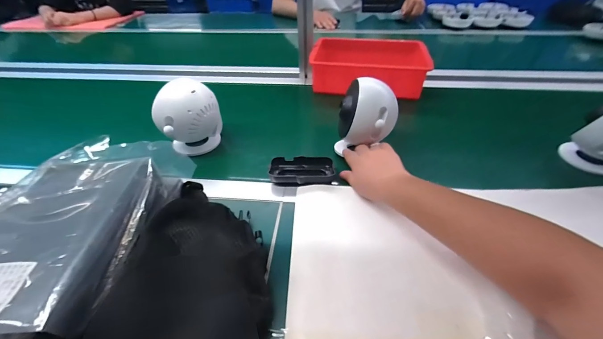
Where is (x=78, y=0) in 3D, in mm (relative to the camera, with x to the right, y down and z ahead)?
(-1152, -871, 1388)

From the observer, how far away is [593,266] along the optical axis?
0.692ft

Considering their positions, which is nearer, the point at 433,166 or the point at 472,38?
the point at 433,166

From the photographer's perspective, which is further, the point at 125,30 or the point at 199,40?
the point at 199,40

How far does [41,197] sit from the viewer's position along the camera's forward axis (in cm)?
31.3

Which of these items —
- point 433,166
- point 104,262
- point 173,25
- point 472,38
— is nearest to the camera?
point 104,262

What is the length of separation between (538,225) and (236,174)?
80.8cm

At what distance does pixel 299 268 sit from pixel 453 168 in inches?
29.47

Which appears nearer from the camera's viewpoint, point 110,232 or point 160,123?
point 110,232

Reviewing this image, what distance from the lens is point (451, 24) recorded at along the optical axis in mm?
1033

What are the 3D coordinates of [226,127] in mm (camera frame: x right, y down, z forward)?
(-245, -138, 882)

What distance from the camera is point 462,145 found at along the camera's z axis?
2.736ft

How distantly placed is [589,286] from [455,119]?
0.766 m

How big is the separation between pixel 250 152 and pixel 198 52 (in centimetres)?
103.7

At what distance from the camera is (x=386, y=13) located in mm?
1373

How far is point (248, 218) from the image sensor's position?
39.0cm

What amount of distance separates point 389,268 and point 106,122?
1.137m

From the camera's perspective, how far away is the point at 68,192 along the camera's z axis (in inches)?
12.37

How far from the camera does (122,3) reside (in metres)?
1.449

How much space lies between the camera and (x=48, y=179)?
336 millimetres

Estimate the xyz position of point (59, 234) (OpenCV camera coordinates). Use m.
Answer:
(-0.242, 0.065, 0.269)

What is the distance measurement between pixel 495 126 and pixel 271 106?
2.096ft

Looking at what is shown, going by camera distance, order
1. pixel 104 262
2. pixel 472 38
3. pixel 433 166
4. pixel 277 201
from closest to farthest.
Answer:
pixel 104 262 → pixel 277 201 → pixel 433 166 → pixel 472 38
